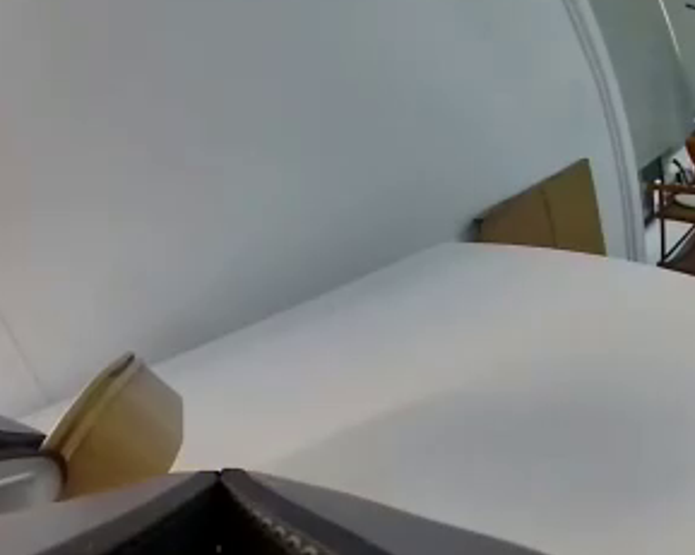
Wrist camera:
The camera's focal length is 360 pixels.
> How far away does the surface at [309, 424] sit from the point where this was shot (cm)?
Roughly 30.8 cm.
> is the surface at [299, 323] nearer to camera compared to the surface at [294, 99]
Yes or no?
Yes.
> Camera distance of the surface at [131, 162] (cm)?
Roughly 57.3 cm.
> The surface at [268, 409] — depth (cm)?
Roughly 34.7 cm.
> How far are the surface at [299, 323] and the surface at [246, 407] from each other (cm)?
Roughly 21.2 cm.
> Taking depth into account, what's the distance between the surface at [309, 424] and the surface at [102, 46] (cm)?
Roughly 74.2 cm.
